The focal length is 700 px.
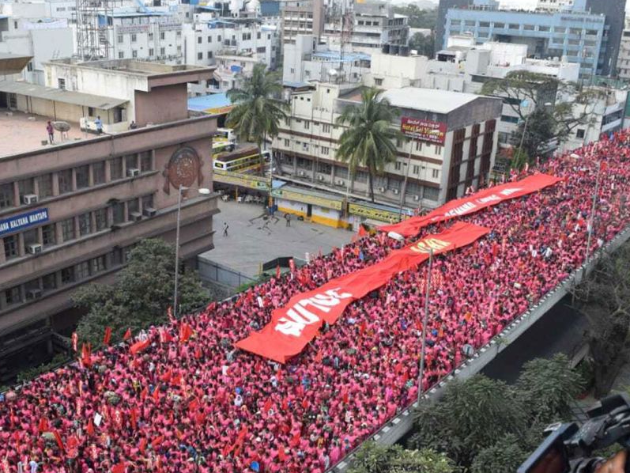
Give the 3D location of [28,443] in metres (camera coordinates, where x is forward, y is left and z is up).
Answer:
(19.77, 8.32, -6.00)

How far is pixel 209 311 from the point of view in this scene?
92.5 feet

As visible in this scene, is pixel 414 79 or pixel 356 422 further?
pixel 414 79

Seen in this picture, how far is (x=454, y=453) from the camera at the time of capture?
2156 centimetres

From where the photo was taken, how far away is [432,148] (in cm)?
5382

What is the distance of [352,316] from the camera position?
28.3 metres

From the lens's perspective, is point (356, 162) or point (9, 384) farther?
point (356, 162)

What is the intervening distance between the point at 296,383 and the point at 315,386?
2.63 ft

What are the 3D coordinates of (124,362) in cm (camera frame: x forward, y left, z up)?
(2467, 683, -452)

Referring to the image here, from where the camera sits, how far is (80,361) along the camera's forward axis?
24.6 m

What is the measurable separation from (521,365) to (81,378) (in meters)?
20.2

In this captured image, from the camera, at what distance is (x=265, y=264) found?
145 ft

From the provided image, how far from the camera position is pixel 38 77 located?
47.7 meters

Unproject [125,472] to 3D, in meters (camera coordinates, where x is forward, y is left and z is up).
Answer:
(18.45, 5.10, -6.34)

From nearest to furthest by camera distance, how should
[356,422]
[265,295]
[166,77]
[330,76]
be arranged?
[356,422] → [265,295] → [166,77] → [330,76]

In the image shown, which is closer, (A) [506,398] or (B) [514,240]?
(A) [506,398]

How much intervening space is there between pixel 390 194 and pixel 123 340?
33645 millimetres

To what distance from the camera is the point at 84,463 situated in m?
19.2

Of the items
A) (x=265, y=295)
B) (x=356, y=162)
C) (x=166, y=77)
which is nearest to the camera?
(x=265, y=295)

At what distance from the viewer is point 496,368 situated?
1280 inches

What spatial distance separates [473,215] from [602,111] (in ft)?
139

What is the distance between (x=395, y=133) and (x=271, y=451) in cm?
3703

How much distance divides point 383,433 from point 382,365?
3.38 meters
